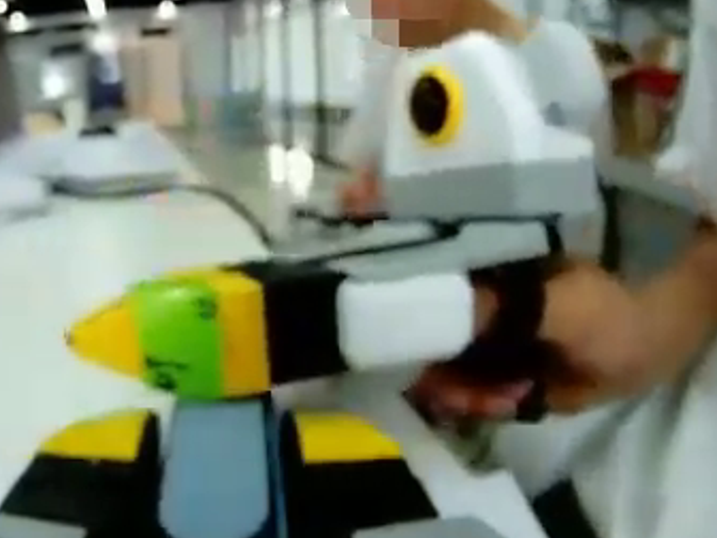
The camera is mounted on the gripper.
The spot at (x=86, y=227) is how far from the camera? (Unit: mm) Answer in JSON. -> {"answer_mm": 309}
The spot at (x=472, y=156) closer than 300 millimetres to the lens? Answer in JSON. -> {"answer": true}
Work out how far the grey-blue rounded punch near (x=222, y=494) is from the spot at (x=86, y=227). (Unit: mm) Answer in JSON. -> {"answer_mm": 309}
